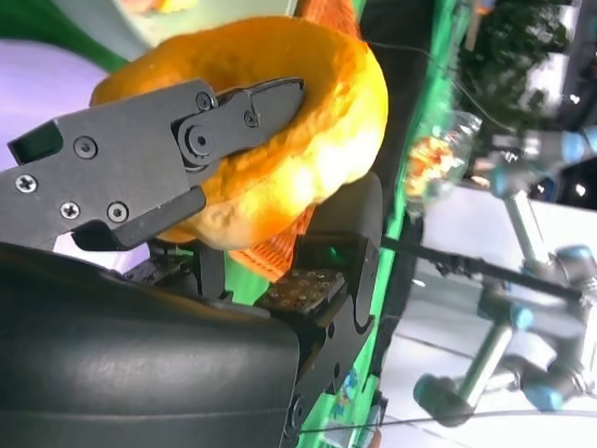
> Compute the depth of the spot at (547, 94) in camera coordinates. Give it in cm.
That's 391 centimeters.
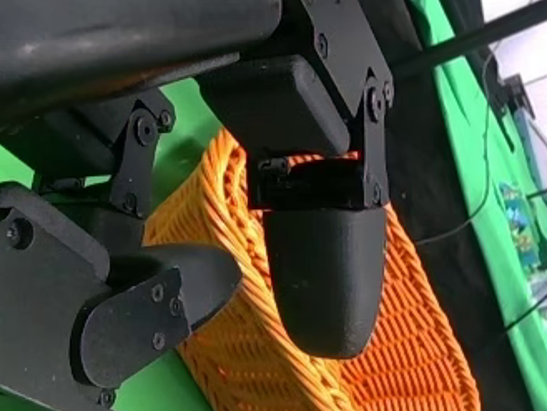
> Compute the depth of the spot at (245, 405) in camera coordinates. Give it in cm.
That's 32 centimeters.
